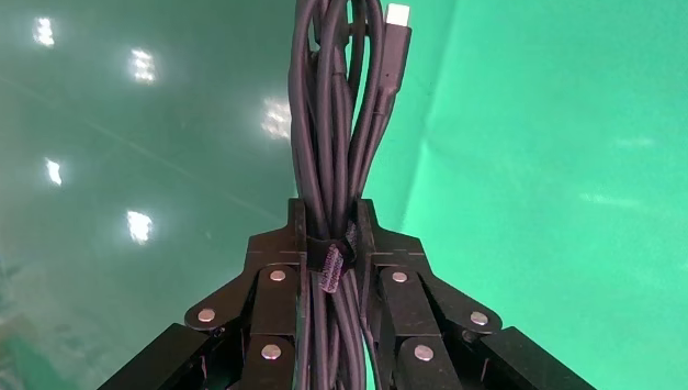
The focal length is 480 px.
Depth comparison of point x=564, y=321 and point x=225, y=251: the farther is point x=225, y=251.
Depth comparison of point x=388, y=152 and point x=0, y=133: the farther is point x=0, y=133.
Depth comparison of point x=262, y=30 and point x=667, y=1: the farther is point x=262, y=30.
From where the picture was taken, point x=591, y=241 is about 34.8 cm away.
